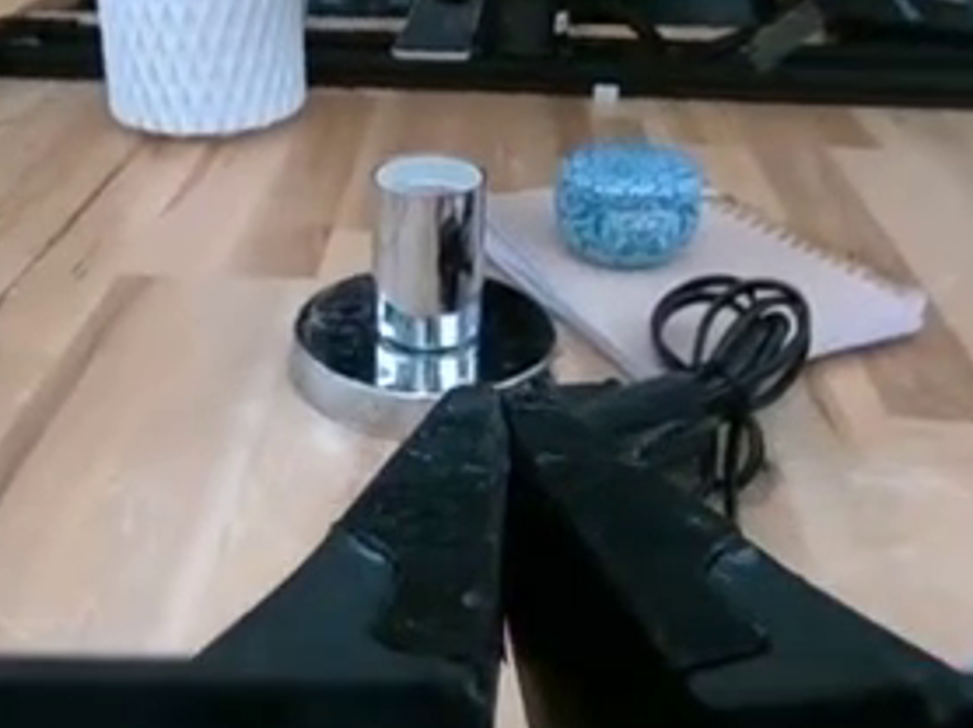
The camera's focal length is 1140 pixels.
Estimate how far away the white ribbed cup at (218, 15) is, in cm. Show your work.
Actual size ~ 11.6 cm
Opposite edges: (98, 22), (304, 10)
Apparent size = sqrt((304 - 98)**2 + (22 - 10)**2) = 206 px
Distance from the camera = focal length * actual size / apparent size = 1140 * 11.6 / 206 = 64.2 cm
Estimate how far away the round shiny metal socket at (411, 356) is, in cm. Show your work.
Actual size ~ 9.1 cm
Opposite edges: (291, 350), (547, 364)
Apparent size = sqrt((547 - 291)**2 + (364 - 350)**2) = 256 px
Distance from the camera = focal length * actual size / apparent size = 1140 * 9.1 / 256 = 40.5 cm
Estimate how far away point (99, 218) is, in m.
0.552
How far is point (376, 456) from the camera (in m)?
0.375
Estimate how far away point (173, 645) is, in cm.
29.8
